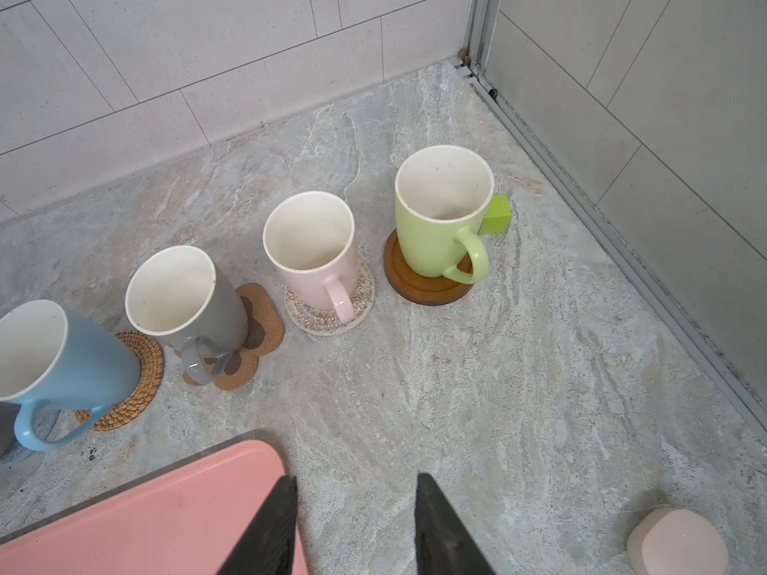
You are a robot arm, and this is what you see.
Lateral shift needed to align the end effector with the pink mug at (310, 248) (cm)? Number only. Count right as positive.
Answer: -4.5
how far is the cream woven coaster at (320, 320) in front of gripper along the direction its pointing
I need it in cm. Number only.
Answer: 25.4
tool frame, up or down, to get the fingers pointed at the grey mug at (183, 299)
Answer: down
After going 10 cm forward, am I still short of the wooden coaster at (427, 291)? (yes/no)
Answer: Yes.
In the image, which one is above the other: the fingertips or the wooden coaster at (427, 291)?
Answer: The wooden coaster at (427, 291).
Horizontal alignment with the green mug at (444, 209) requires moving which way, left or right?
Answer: right
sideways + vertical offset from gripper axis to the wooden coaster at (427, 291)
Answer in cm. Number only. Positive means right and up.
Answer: (8.1, -5.7)
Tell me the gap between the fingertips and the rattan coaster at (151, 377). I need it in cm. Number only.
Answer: 35.0
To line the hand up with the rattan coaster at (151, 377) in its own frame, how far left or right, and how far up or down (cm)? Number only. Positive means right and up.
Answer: (-22.6, -14.1)
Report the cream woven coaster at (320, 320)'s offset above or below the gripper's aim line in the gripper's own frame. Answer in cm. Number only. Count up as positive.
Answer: -8.8
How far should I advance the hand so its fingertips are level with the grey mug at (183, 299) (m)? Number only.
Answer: 0.229
